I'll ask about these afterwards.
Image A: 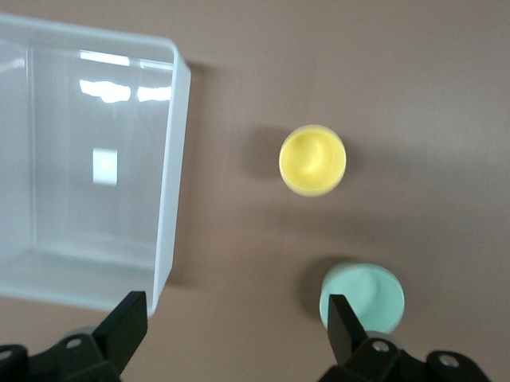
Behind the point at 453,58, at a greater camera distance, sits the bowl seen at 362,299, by 7.9 centimeters.
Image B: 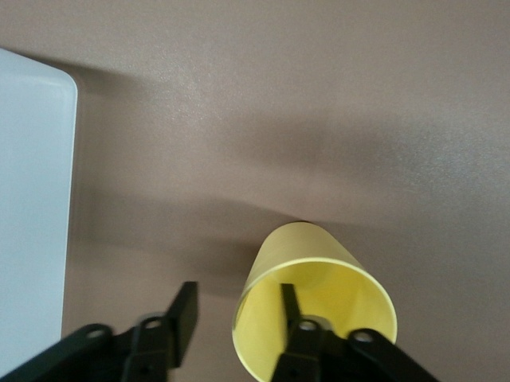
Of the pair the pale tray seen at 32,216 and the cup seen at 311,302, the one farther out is the cup.
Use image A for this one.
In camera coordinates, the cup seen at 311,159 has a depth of 43.3 centimeters.
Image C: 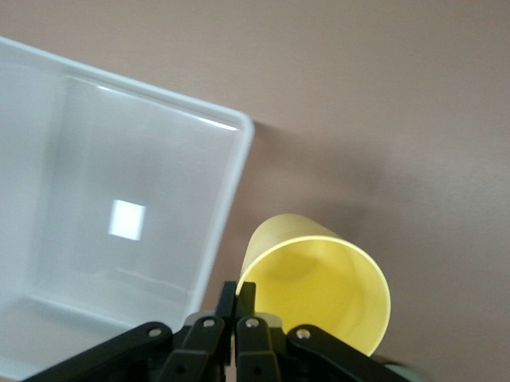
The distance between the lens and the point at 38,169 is 36.4 centimeters.
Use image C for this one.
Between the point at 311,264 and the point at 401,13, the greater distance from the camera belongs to the point at 401,13.
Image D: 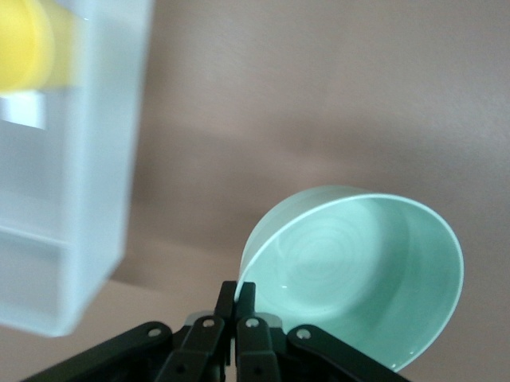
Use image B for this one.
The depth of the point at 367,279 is 15.6 centimeters.
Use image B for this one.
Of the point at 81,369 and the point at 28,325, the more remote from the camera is the point at 28,325.
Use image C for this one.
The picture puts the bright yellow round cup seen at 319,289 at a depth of 21.7 centimeters.
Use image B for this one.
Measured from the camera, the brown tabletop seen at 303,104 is 19.9 centimeters away.
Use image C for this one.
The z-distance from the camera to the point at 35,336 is 35.9 centimeters.
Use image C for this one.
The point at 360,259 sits 16.8 centimeters from the camera.
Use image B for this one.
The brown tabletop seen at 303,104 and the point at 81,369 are 17.5 centimeters apart.
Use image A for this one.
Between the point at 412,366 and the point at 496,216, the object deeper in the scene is the point at 496,216.
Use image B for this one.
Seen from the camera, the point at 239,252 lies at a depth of 22.4 centimeters.
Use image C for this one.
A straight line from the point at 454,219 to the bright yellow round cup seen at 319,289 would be 24.6 centimeters long.
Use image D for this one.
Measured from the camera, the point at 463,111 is 26.8 centimeters away.
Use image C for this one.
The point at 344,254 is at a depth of 20.5 centimeters.
